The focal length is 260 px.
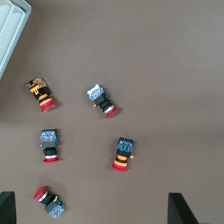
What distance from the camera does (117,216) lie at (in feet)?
2.173

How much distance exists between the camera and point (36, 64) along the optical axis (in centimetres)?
60.4

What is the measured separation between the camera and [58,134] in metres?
0.630

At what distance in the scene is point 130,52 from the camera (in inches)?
23.60

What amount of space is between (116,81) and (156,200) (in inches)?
12.40

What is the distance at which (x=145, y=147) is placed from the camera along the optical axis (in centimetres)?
63.4

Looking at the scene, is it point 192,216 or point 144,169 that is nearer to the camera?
point 192,216

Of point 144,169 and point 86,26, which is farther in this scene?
point 144,169

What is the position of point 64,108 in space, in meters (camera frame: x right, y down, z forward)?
(-0.114, -0.008, 0.620)

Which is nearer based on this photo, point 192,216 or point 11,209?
point 192,216

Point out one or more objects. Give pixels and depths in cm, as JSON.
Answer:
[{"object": "table", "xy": [90, 220], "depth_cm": 66.5}]

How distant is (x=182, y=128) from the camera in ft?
2.058

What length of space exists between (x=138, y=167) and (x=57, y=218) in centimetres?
24.7

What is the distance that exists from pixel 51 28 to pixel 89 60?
11.5 cm

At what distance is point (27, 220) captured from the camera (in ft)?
2.181

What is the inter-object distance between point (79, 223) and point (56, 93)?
0.338 m

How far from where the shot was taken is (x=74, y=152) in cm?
63.7

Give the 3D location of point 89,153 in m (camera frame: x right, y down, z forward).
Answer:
(-0.054, 0.102, 0.637)
